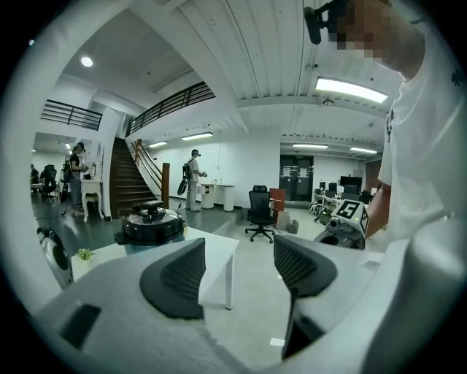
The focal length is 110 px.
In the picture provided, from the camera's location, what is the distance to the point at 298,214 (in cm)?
386.4

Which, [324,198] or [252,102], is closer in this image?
[252,102]

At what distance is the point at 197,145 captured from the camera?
12.656 ft

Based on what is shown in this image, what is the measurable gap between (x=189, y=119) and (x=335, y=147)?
5.597 meters

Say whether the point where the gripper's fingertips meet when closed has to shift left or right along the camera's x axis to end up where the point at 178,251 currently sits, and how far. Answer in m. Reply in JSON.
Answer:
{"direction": "left", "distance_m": 0.046}

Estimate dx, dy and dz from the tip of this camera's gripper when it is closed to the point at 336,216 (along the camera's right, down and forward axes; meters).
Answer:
(0.258, 0.028, 0.119)

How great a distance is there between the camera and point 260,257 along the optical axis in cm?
156.0

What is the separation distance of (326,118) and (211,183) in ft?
12.768

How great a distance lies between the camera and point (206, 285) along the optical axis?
0.330 meters

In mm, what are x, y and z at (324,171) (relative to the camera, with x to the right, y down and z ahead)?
(4262, -682, 4530)

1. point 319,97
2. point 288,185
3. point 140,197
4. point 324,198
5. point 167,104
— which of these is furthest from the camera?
point 288,185

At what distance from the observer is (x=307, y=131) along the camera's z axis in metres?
3.043

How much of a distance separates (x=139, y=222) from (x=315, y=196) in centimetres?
611.1

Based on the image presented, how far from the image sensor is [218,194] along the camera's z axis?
3546 mm

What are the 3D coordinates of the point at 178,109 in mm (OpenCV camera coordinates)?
(-1696, -2209, 2601)

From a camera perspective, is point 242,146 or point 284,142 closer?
point 242,146

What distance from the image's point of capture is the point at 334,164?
433.4 cm

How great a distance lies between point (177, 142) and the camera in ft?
13.646

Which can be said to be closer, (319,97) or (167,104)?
(319,97)

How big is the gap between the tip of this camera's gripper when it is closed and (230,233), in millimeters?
2462

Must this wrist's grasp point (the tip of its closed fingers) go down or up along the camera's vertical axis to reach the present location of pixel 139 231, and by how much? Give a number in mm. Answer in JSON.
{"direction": "down", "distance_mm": 92}

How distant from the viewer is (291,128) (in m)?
3.045

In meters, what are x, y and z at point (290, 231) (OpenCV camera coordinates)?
(1.298, 1.127, 2.387)

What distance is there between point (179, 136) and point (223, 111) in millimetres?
2484

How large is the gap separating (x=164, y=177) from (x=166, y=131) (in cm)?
209.0

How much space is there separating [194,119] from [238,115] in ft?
4.728

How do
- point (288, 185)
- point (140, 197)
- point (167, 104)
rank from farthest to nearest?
point (288, 185), point (167, 104), point (140, 197)
